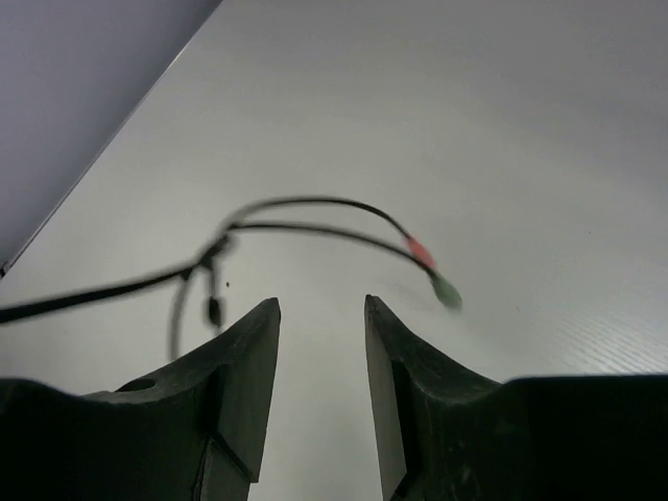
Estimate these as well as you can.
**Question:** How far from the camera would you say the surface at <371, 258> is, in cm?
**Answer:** 33.5 cm

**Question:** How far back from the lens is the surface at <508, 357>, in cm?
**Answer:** 26.6 cm

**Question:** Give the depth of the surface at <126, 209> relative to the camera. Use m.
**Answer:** 0.500 m

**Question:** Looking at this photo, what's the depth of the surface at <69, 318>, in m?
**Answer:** 0.474 m

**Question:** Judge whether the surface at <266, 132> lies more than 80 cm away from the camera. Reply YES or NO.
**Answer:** NO

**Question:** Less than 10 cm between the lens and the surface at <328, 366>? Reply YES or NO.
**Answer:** NO

